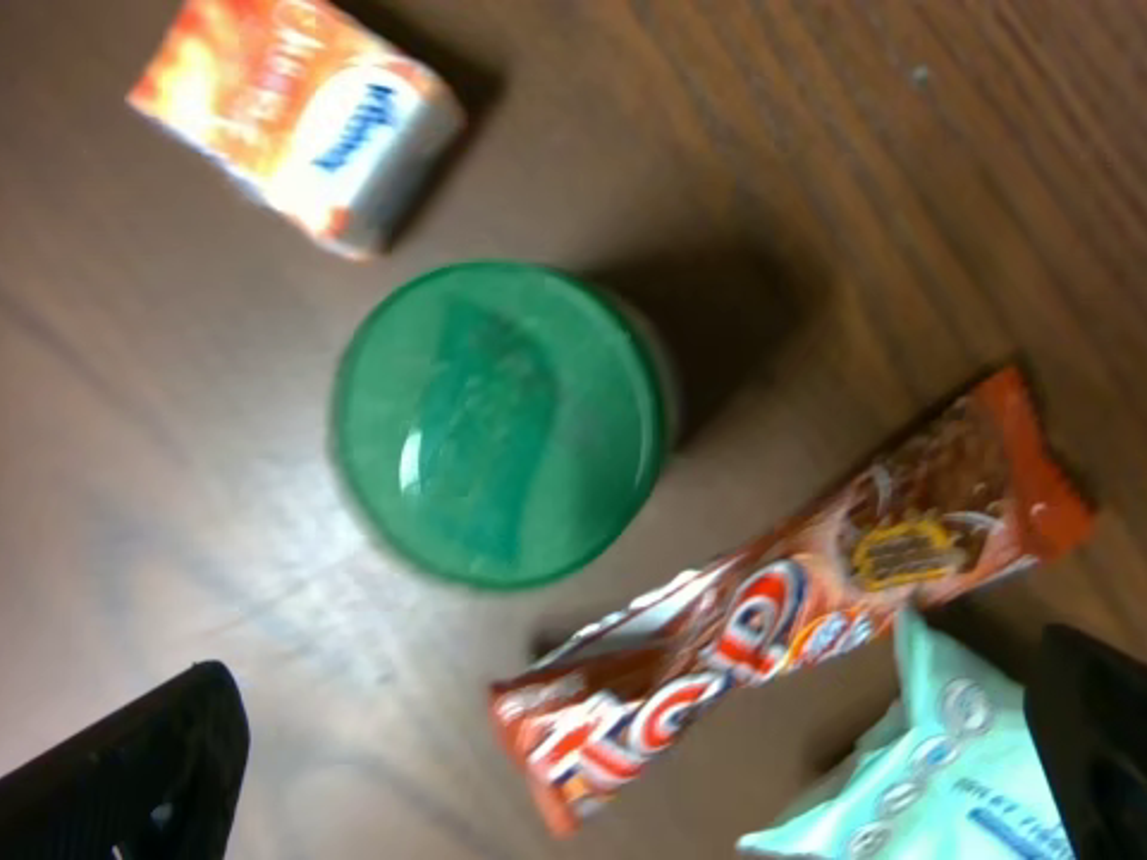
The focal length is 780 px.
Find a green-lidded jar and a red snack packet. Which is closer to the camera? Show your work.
Green-lidded jar: pixel (503, 383), depth ~ 14.3 cm
Red snack packet: pixel (959, 510), depth ~ 20.4 cm
Comparison: 14.3 < 20.4
Answer: green-lidded jar
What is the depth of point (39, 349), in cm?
25.6
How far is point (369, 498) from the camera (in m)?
0.150
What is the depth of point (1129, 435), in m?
0.209
